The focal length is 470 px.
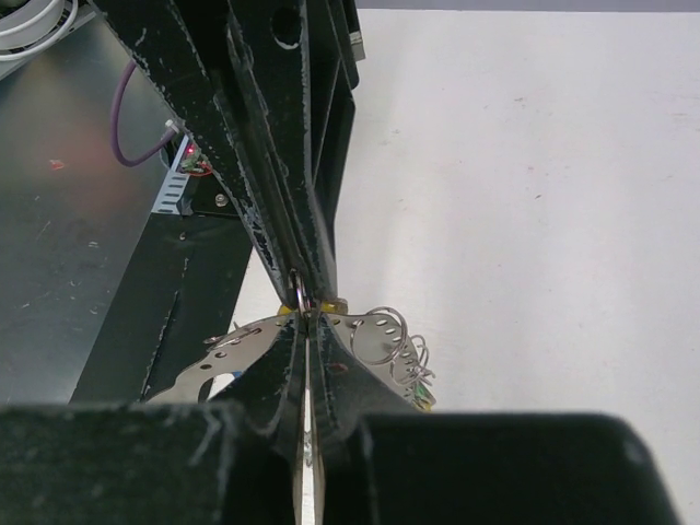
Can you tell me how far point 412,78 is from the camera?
583 mm

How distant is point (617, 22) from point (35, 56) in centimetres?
77.6

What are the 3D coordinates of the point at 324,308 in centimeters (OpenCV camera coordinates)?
(-1.0, 1.7, 16.8)

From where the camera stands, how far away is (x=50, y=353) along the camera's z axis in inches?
17.14

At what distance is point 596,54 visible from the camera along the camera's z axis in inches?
22.81

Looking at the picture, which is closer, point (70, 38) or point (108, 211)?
point (108, 211)

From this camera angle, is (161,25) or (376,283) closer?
(161,25)

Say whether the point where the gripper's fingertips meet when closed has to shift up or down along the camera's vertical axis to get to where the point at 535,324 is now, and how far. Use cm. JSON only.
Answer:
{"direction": "down", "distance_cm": 3.5}

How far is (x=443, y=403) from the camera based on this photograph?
15.58 inches

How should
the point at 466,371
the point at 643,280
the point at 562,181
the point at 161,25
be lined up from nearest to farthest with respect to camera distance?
the point at 161,25
the point at 466,371
the point at 643,280
the point at 562,181

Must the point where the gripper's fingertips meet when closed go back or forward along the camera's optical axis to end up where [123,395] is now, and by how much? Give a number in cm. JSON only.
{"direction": "forward", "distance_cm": 26.3}

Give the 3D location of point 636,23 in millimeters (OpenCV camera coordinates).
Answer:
(345, -290, 600)

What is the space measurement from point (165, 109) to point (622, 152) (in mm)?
532

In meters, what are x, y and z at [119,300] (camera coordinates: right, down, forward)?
(-0.233, 0.038, 0.459)

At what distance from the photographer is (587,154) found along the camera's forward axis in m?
0.510

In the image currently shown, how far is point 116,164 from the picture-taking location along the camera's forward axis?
21.64 inches

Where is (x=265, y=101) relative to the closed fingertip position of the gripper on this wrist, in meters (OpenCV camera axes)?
(-0.011, -0.066, -0.013)

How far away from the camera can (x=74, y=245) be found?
495mm

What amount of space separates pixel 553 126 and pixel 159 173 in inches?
17.60

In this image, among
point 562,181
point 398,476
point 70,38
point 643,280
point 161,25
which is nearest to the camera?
point 398,476

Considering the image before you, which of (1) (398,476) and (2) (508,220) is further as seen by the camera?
(2) (508,220)

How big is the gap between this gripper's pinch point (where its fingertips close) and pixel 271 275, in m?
0.028

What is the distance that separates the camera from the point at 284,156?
0.478 feet

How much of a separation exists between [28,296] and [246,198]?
440 millimetres

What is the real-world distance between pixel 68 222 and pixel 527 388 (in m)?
0.502

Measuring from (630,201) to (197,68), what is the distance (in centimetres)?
47.1

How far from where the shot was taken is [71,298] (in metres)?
0.464
